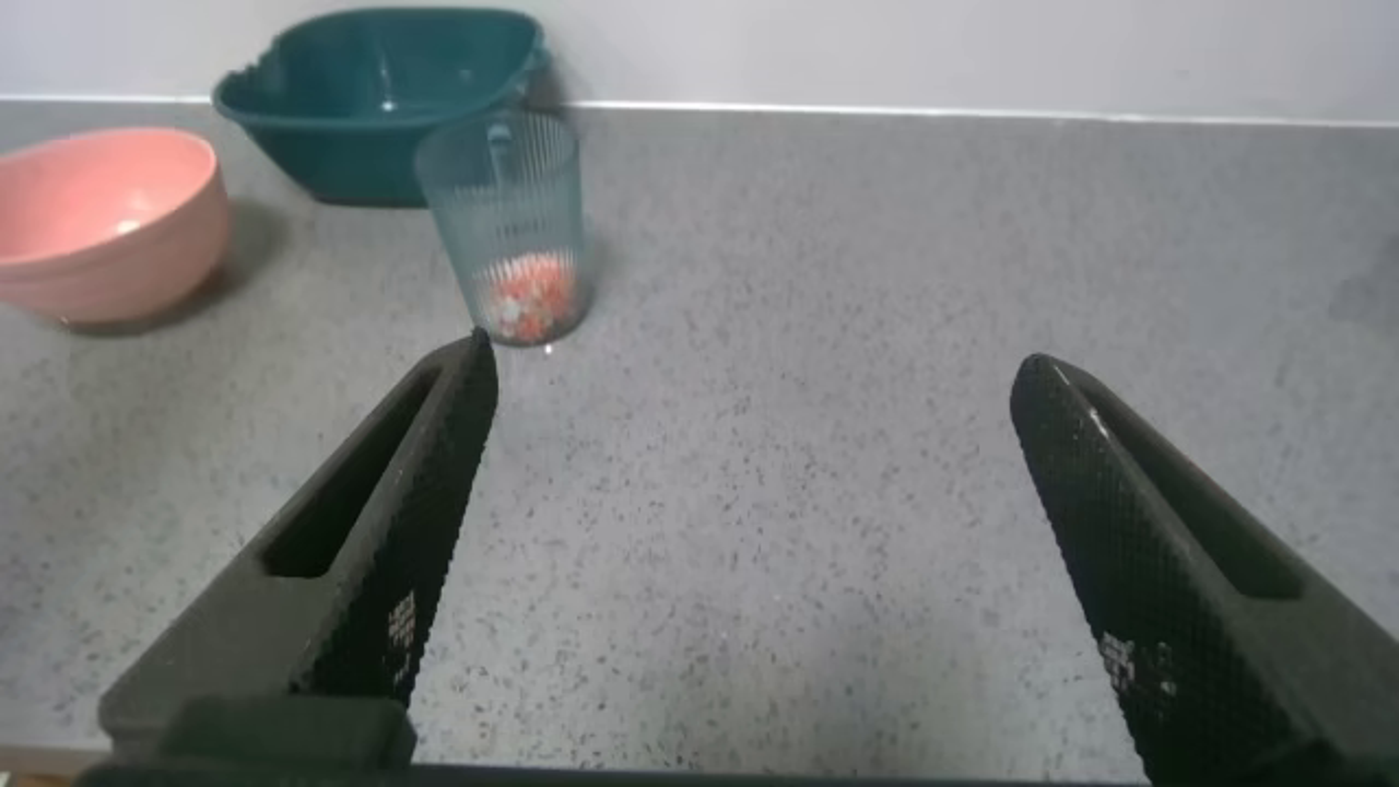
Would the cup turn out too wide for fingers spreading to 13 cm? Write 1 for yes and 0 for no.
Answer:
0
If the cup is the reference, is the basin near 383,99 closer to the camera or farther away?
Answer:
farther
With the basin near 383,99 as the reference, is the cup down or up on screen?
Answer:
down
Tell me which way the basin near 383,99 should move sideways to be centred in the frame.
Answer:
right
